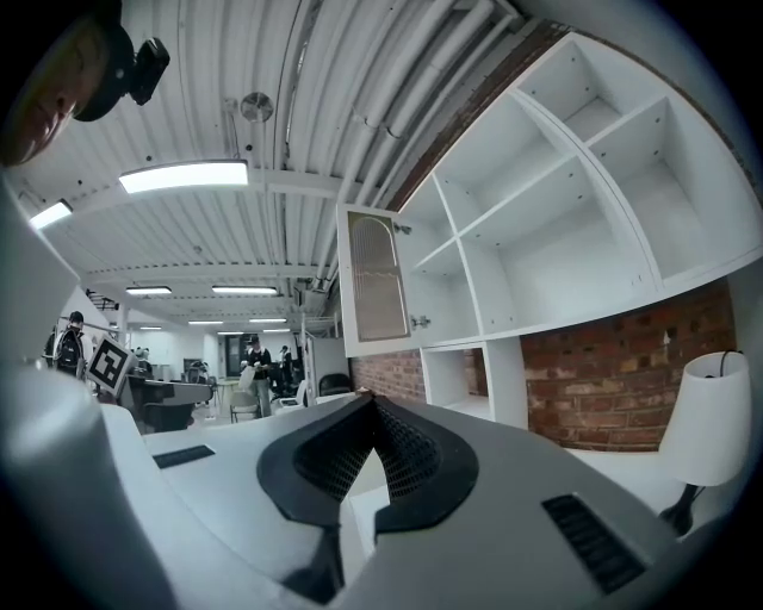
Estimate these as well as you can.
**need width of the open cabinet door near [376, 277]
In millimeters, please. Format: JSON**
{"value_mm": 287}

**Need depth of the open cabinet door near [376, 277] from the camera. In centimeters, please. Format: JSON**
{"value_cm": 69.6}

